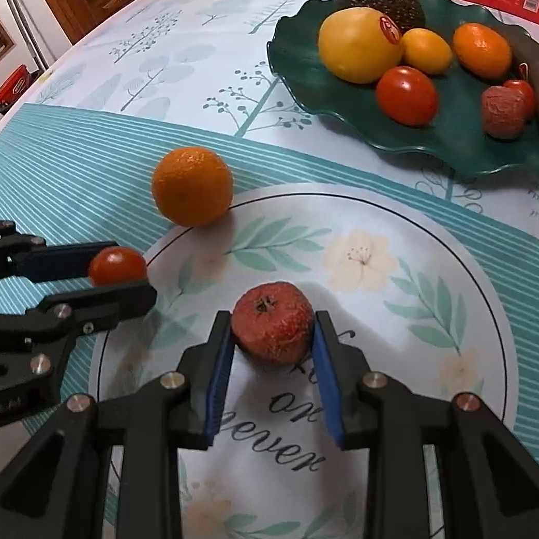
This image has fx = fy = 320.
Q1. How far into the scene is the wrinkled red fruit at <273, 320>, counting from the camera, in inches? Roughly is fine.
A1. I'd estimate 4 in.

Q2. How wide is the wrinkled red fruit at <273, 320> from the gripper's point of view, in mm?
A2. Looks like 29 mm.

